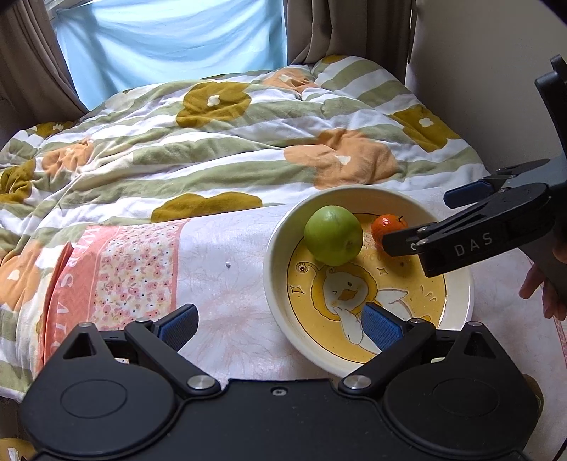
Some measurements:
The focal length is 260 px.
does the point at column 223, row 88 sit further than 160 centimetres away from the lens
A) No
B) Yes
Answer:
A)
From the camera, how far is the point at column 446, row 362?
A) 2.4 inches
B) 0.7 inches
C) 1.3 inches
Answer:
A)
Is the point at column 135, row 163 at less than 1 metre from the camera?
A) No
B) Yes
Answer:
B)
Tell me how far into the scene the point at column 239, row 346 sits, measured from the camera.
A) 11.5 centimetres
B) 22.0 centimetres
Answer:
B)
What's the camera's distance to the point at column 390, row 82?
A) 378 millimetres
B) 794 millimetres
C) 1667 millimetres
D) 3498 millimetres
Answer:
B)
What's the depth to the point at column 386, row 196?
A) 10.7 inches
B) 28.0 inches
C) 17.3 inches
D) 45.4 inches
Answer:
A)
